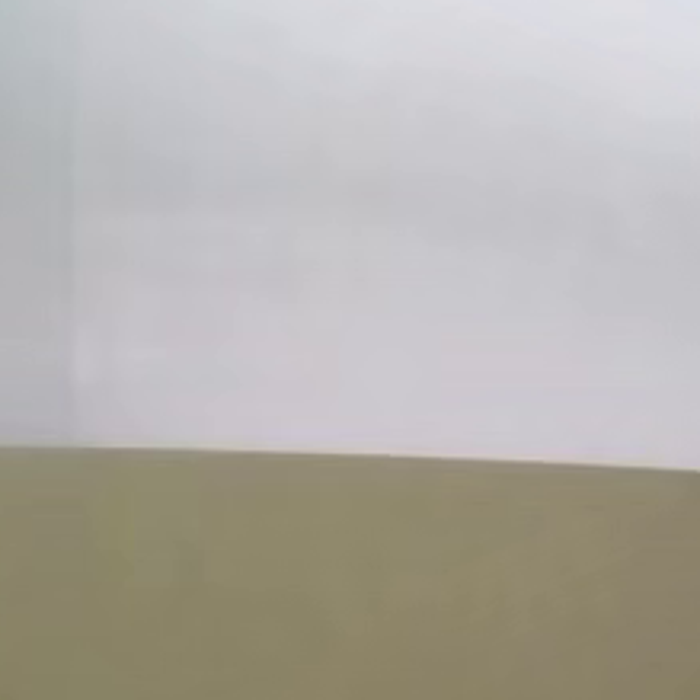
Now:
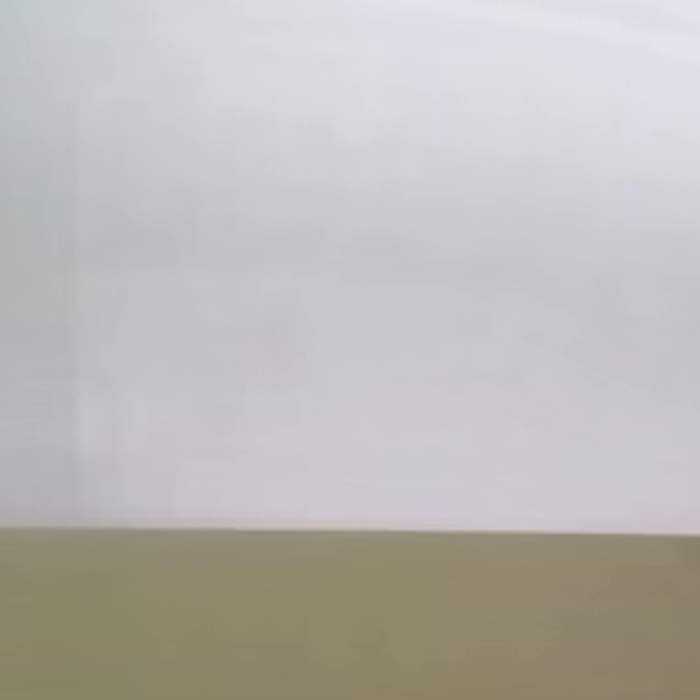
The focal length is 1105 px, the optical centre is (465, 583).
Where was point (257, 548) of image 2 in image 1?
[253, 475]
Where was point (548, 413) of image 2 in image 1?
[553, 349]
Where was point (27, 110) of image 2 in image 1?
[28, 27]
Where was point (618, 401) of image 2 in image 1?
[624, 338]
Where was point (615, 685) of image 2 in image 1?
[617, 624]
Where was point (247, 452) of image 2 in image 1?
[245, 381]
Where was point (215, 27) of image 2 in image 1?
out of view
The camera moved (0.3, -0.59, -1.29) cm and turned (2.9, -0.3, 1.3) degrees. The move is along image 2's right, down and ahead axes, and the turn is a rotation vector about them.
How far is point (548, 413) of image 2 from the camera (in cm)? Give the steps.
Match in image 1: (553, 349)
Lens distortion: small
Corrected for the turn = (553, 349) rotated by (-2.9, 0.3, -1.3) degrees = (553, 405)
Disparity in y = 405 - 413 = -8 px, too small to triangulate
Depth ~ 73.4 cm
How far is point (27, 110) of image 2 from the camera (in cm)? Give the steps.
Match in image 1: (28, 27)
Lens distortion: too large to triangulate
Depth ~ 49.5 cm
